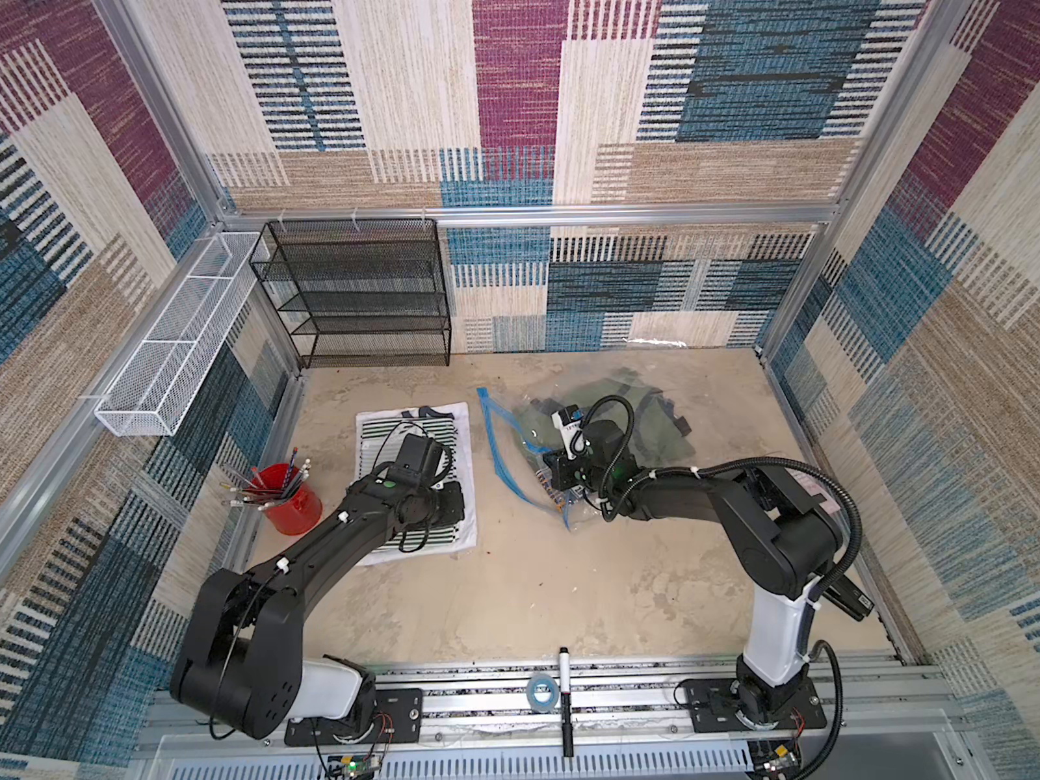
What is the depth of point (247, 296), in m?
0.86
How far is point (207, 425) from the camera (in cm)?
91.4
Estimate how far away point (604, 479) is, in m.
0.77
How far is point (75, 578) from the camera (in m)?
0.64
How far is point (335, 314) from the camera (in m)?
1.16
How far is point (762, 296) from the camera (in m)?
1.15
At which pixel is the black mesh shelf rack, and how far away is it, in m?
(344, 292), 1.122 m
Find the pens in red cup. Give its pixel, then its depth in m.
(261, 495), 0.885 m
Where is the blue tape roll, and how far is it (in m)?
(539, 707), 0.756 m
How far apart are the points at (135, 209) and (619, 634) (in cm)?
101.8
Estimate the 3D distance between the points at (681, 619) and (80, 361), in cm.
97.3
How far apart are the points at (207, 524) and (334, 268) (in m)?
0.57
